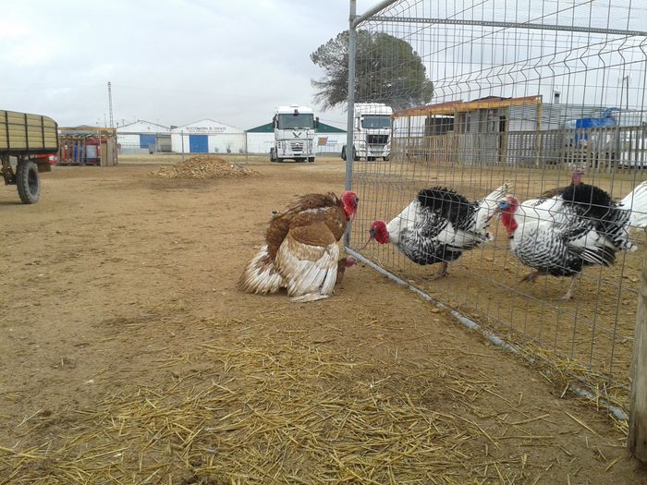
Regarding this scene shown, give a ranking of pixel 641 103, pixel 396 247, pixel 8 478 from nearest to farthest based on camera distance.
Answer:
pixel 8 478
pixel 641 103
pixel 396 247

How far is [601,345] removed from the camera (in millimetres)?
3371

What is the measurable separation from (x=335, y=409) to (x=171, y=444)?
0.82m

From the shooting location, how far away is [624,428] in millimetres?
2365

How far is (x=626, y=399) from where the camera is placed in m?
2.62

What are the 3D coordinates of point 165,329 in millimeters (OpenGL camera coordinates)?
(-1182, -651, -3643)

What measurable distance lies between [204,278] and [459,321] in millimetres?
2610

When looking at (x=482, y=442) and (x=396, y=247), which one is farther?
(x=396, y=247)

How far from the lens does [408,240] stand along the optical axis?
5.12m

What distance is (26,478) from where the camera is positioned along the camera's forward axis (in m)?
2.03

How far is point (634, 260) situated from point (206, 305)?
5.10 meters

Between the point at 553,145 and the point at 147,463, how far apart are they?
303cm

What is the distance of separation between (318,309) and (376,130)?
8.35 ft

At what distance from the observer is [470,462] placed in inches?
84.4

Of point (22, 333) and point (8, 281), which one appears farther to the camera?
point (8, 281)

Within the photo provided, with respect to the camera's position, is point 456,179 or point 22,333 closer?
point 22,333

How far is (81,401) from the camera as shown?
263cm

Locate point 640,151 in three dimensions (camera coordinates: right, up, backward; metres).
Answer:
(1.71, 0.49, -2.62)

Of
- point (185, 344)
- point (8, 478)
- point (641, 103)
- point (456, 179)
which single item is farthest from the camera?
point (456, 179)

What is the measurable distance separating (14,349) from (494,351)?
3235 millimetres

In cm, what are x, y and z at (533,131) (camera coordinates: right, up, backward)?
(146, 77, -338)

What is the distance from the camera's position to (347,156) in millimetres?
6004

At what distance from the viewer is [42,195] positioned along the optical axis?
1259 centimetres
